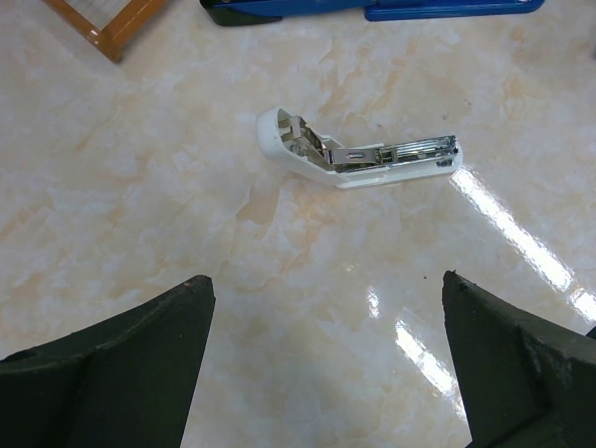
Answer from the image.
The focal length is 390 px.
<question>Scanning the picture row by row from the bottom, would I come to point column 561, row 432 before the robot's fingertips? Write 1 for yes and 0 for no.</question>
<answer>1</answer>
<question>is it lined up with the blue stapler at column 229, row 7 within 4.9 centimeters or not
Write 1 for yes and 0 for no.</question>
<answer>0</answer>
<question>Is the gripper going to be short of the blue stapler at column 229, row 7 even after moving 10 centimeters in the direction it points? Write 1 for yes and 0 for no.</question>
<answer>1</answer>
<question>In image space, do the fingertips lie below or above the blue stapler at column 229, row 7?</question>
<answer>below</answer>
